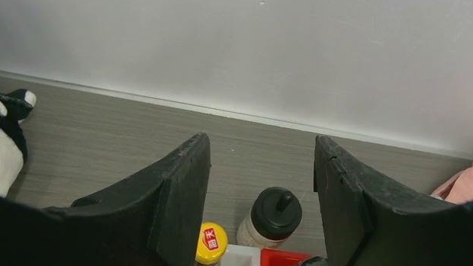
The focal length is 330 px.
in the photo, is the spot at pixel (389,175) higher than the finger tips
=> No.
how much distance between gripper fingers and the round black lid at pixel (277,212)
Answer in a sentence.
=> The gap is 0.281 m.
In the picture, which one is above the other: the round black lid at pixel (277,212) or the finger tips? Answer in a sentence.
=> In the picture, the finger tips are above the round black lid at pixel (277,212).
